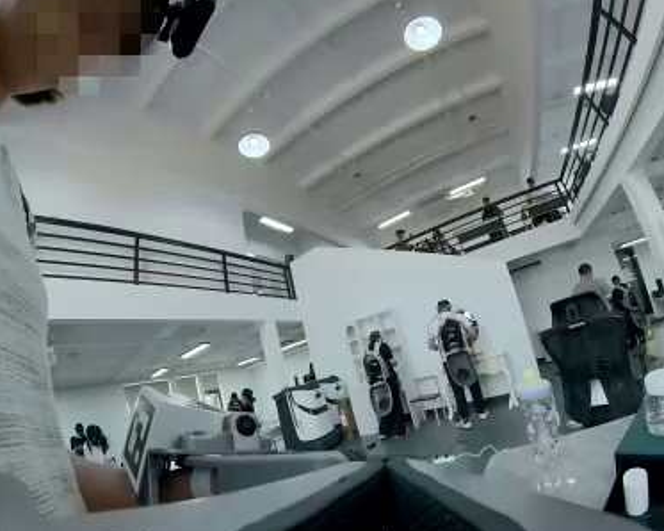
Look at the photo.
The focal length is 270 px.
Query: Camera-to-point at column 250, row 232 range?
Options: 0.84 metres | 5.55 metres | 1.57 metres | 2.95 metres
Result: 5.55 metres
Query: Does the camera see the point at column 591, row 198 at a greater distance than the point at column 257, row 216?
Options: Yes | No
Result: No
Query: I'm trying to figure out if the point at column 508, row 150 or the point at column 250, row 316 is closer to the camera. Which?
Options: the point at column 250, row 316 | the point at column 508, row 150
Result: the point at column 250, row 316
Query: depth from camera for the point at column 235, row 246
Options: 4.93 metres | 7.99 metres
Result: 4.93 metres
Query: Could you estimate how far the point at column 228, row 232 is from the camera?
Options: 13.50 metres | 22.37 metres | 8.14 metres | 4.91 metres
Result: 4.91 metres
